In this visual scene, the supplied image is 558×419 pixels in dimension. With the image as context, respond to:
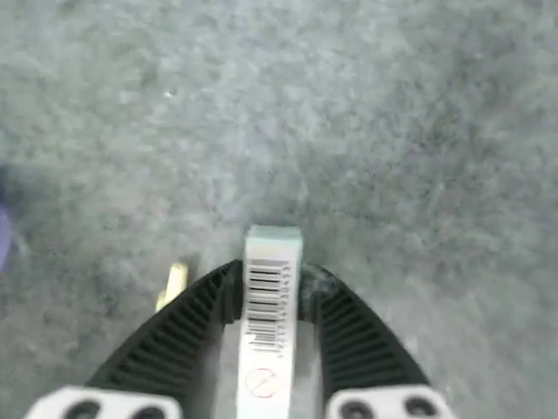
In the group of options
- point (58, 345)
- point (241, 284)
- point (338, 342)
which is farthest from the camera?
point (58, 345)

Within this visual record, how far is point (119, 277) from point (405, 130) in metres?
0.10

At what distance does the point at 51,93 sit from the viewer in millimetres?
123

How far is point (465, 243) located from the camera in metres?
0.13

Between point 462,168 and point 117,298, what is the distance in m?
0.12

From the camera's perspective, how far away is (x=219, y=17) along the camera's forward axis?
0.389 feet

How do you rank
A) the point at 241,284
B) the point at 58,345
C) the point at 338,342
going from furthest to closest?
the point at 58,345 > the point at 241,284 > the point at 338,342

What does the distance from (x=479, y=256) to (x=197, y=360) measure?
3.72 inches

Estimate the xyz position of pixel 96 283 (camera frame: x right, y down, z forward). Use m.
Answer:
(-0.064, 0.025, 0.133)

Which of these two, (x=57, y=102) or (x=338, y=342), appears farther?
(x=57, y=102)

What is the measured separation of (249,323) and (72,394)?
0.05 metres

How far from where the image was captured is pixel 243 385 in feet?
0.39

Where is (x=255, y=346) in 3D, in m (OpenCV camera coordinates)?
(-0.010, 0.041, 0.118)

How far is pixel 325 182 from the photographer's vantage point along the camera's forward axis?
12.6 centimetres

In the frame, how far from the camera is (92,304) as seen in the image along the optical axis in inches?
5.29

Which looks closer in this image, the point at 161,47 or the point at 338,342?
the point at 338,342

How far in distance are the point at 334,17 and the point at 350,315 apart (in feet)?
0.28

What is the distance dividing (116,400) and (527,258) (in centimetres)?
12.5

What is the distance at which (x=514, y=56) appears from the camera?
0.12 meters

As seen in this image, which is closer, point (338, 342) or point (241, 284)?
point (338, 342)

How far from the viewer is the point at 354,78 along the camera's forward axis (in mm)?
121

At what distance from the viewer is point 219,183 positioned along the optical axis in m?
0.13

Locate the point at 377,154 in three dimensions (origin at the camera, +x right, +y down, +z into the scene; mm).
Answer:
(29, -17, 124)
